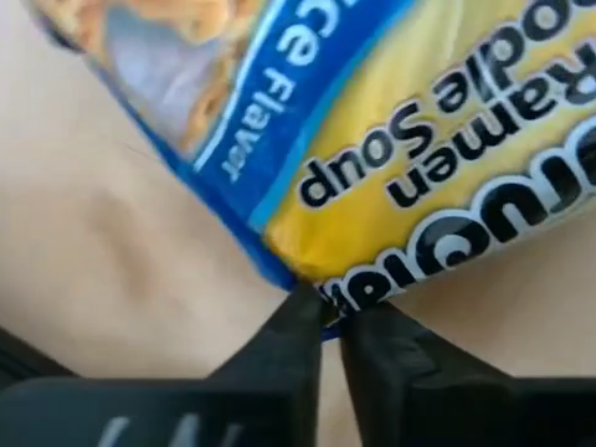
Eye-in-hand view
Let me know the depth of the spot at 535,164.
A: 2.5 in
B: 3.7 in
A
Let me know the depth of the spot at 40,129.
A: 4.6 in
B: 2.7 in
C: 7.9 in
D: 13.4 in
A
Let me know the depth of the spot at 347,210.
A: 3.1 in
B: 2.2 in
A
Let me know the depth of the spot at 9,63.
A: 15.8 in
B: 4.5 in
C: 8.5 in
B
